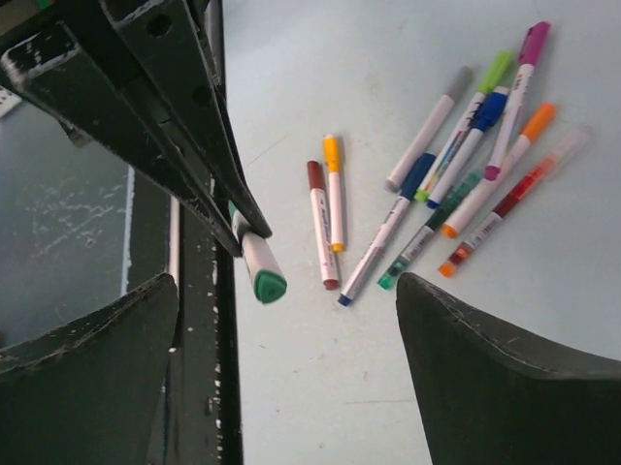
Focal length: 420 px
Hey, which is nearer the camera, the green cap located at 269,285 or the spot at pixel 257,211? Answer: The green cap located at 269,285.
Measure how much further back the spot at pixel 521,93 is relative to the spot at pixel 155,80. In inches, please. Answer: 7.5in.
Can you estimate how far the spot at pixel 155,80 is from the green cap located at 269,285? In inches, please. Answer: 3.1in.
